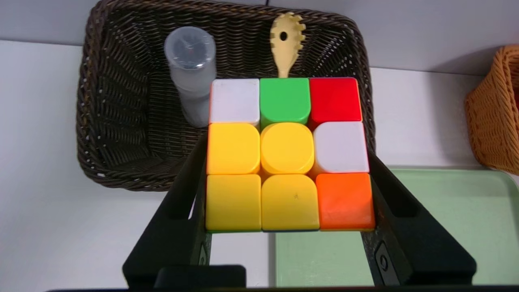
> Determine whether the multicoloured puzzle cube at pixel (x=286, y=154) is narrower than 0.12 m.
Yes
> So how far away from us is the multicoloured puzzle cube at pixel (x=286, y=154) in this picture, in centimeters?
About 9.9 cm
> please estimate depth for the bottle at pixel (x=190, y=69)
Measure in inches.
About 8.0 in
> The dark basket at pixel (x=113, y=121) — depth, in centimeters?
About 27.9 cm
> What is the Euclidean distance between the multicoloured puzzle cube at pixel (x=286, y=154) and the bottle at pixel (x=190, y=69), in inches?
About 5.5 in
